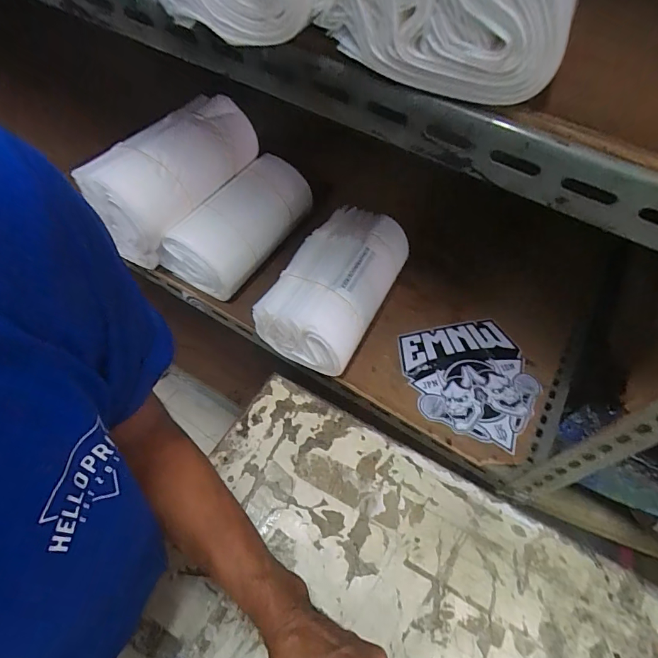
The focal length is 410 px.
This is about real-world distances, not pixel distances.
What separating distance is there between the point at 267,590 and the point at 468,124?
1.282 ft

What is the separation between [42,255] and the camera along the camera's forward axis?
22.6cm

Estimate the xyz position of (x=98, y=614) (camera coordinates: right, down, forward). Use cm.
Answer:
(-16.7, 20.7, 29.5)

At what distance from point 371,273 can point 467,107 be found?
0.314 meters

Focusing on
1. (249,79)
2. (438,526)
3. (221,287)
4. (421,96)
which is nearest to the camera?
(421,96)

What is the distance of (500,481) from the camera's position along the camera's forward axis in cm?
55.1

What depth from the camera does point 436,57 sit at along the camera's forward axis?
0.257 m

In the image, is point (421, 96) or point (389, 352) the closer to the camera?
point (421, 96)

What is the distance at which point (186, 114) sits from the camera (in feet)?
1.982

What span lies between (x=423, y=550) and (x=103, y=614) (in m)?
0.356

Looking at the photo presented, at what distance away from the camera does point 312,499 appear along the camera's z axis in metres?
0.528

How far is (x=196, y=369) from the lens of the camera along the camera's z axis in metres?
0.968

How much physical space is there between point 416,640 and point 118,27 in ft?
2.254

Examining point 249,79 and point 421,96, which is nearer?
point 421,96

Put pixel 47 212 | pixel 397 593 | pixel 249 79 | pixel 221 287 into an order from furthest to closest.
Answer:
pixel 221 287, pixel 397 593, pixel 249 79, pixel 47 212

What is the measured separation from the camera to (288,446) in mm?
569

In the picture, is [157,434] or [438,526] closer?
[157,434]

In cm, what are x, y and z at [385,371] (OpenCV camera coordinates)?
(8.4, 6.4, 60.6)

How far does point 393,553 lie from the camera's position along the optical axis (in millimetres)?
501

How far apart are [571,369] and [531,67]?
552mm

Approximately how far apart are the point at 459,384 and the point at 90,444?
49.7cm

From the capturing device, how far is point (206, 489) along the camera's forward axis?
37.3 cm

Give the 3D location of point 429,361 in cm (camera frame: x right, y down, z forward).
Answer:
(15.4, 5.0, 62.7)
